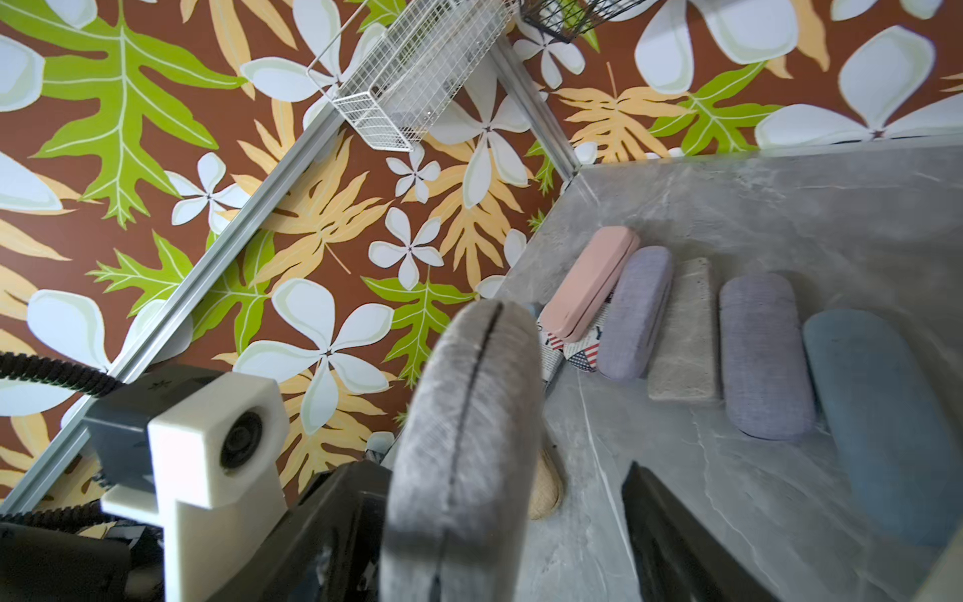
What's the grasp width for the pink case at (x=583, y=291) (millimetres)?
64 millimetres.
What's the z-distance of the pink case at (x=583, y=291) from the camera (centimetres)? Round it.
44 centimetres.
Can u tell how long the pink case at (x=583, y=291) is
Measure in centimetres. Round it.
16 centimetres.
